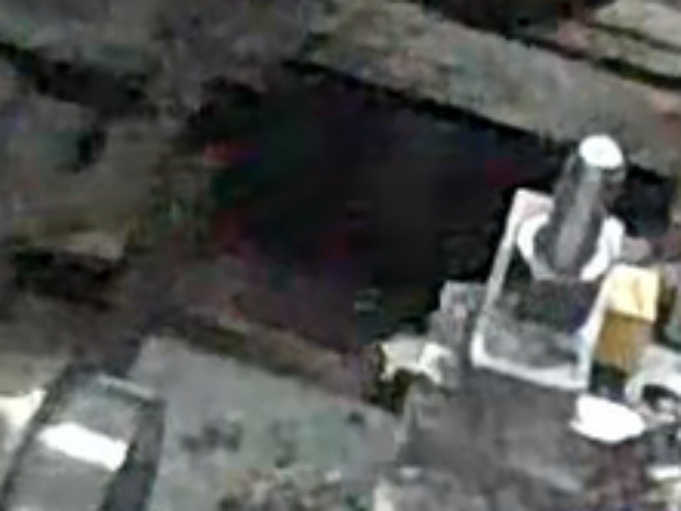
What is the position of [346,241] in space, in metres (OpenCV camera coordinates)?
(0.002, -0.006, 0.900)

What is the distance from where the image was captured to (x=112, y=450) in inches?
16.57

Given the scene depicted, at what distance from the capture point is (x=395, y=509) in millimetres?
491

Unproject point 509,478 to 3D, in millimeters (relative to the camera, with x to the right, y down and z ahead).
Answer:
(37, 49, 497)

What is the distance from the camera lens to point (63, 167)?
0.668m

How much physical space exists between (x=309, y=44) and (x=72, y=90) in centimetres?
22.8

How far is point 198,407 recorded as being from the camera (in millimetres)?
1126

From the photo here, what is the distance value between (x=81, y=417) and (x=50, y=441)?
1.1 centimetres

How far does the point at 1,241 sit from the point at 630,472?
22.4cm

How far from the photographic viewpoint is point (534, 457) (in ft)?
1.628

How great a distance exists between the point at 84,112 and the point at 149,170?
3.7 cm

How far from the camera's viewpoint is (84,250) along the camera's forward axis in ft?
2.177

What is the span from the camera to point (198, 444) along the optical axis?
110.2 centimetres

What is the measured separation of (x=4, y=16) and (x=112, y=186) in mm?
74

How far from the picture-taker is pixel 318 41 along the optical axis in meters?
0.873

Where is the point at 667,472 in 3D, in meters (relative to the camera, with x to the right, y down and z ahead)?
(0.073, 0.049, 0.512)

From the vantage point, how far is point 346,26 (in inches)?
34.44
